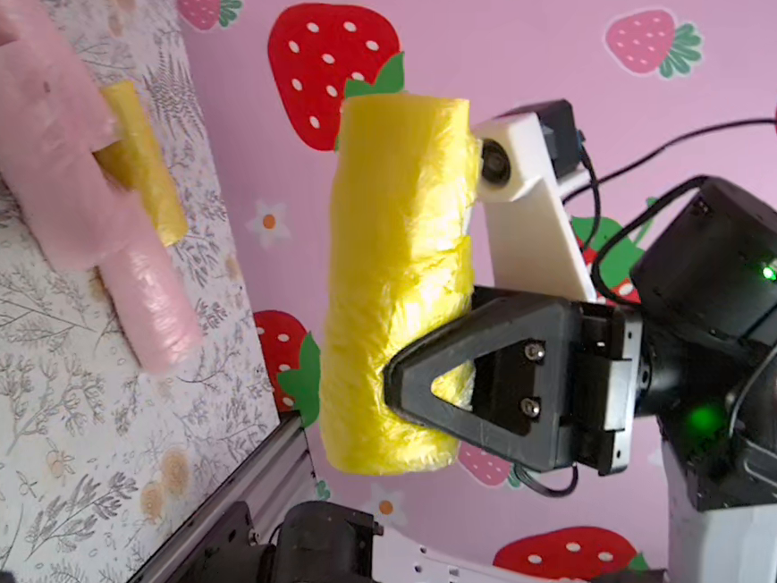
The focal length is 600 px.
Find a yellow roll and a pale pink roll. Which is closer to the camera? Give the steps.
Yellow roll: pixel (404, 146), depth ≈ 20.6 cm
Pale pink roll: pixel (154, 306), depth ≈ 46.9 cm
Comparison: 20.6 < 46.9
Answer: yellow roll
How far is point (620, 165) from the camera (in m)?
0.66
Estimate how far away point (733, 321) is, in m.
0.28
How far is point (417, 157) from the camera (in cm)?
20.6
